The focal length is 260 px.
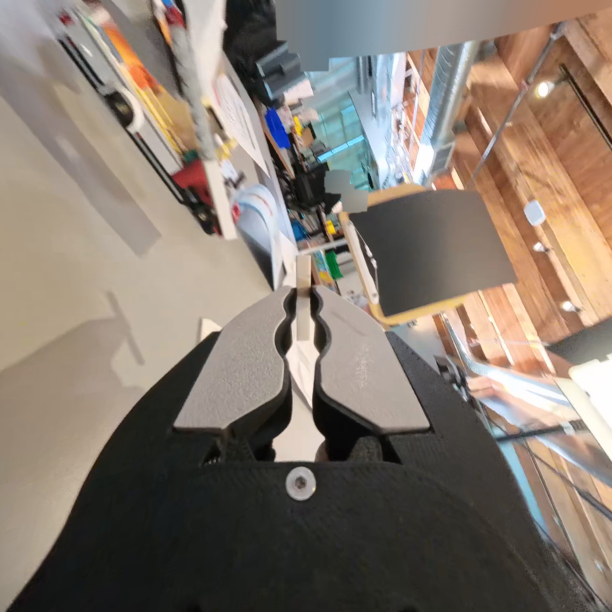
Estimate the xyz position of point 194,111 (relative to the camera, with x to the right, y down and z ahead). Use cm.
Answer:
(-5.9, -10.2, 13.5)

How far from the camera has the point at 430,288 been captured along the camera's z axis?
1.984ft

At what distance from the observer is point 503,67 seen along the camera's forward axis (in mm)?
3183

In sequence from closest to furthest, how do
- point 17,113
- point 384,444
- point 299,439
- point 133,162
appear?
point 384,444 → point 17,113 → point 133,162 → point 299,439

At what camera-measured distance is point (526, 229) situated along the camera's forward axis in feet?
12.480

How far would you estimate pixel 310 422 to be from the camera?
407mm

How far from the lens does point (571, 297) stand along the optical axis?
133.43 inches

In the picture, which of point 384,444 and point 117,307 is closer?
point 384,444

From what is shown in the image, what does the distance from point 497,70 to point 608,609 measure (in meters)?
8.470

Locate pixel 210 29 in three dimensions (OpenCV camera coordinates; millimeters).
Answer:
(-51, -149, 138)

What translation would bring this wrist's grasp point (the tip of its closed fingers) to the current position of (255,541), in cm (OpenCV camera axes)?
(-0.7, 4.7, -10.2)

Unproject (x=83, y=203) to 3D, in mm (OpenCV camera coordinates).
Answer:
(-144, -66, 166)

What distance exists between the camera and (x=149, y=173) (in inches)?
9.34

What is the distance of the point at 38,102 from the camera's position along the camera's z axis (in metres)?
0.160

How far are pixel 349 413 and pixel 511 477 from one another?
3.6cm

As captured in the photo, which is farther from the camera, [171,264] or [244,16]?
[244,16]

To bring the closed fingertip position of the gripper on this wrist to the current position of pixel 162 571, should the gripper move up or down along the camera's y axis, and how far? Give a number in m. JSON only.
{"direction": "down", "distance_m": 0.049}

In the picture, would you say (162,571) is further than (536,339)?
No

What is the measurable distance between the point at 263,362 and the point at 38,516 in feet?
0.385

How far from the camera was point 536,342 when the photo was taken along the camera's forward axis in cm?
374.1

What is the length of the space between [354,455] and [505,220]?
523.5 centimetres

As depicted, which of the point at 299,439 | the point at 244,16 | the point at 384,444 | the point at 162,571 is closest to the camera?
the point at 162,571

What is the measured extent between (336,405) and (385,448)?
0.050ft

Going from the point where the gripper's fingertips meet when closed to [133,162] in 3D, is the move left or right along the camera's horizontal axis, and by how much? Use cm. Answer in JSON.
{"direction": "left", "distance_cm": 14.8}

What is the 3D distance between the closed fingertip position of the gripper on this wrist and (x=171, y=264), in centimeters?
14.5

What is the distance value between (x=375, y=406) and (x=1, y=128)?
227 millimetres

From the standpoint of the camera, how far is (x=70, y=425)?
123 mm
